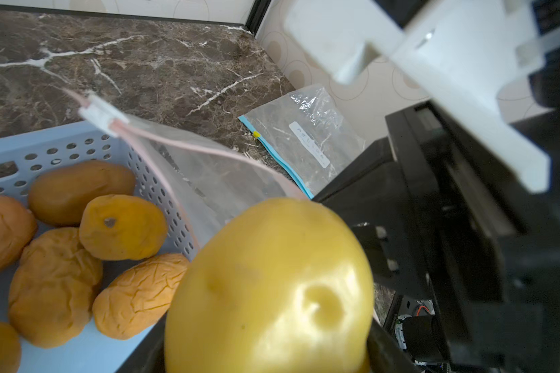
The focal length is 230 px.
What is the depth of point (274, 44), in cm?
69.2
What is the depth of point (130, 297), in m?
0.196
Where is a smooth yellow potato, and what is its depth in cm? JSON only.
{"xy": [269, 296], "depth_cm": 6.0}
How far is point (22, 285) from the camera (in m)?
0.174
